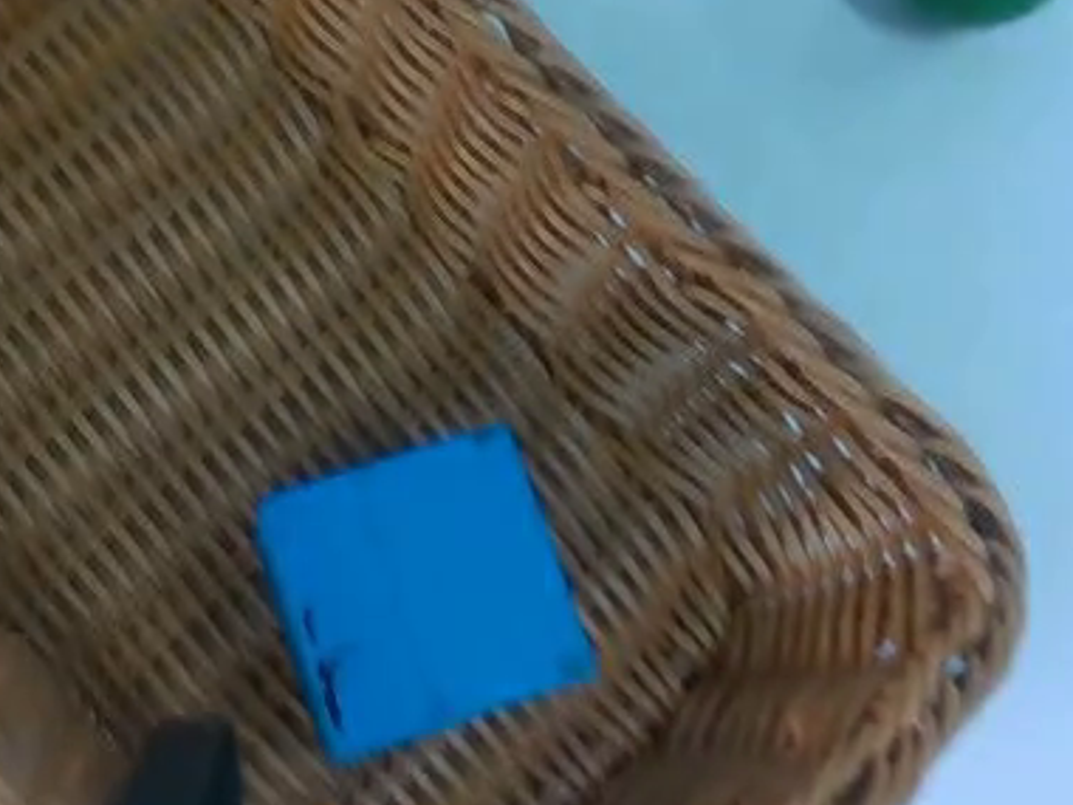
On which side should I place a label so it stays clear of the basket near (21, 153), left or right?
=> right
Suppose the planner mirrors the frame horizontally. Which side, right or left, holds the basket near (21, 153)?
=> right
